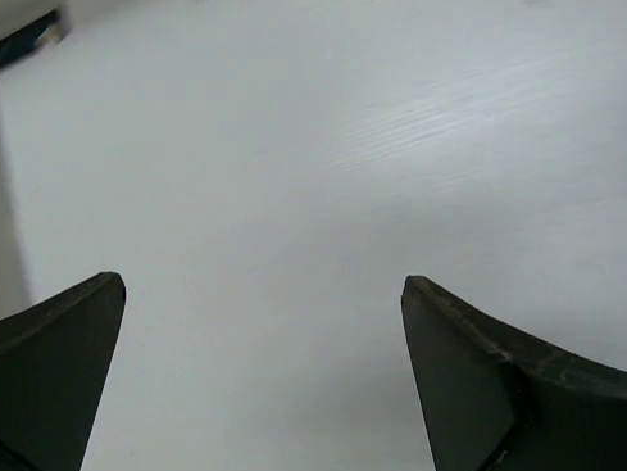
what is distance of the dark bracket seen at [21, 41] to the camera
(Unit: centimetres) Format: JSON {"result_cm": 47.6}
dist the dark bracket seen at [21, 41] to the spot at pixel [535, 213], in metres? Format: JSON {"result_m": 0.491}
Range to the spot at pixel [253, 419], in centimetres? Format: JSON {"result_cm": 41.8}
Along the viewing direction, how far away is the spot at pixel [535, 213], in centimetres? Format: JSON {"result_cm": 34.3}
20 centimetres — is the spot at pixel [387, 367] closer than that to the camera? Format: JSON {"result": false}
